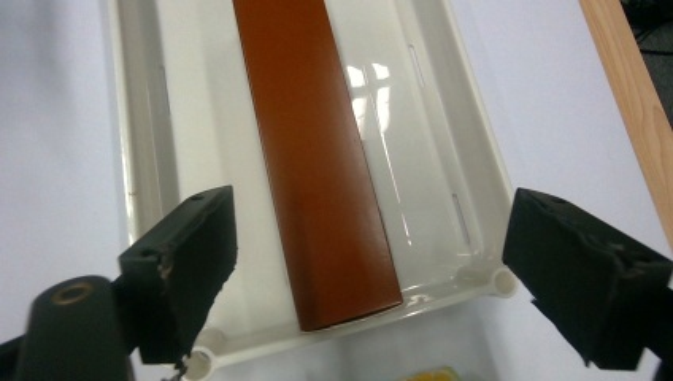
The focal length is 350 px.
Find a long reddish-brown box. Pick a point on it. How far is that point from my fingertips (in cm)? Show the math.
Where the fingertips would meet: pixel (363, 210), depth: about 11.2 cm
Long reddish-brown box: pixel (345, 284), depth: about 15.3 cm
Ahead = object depth - fingertip depth = 15.3 - 11.2 = 4.1 cm
Right of the fingertips: about -0.5 cm
Down from the fingertips: about 3.5 cm
Straight-line distance = sqrt(ahead^2 + right^2 + down^2) = sqrt(4.1^2 + (-0.5)^2 + 3.5^2) = 5.4 cm
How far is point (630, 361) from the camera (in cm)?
6.6
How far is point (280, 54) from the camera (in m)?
0.173
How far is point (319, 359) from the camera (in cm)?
19.9
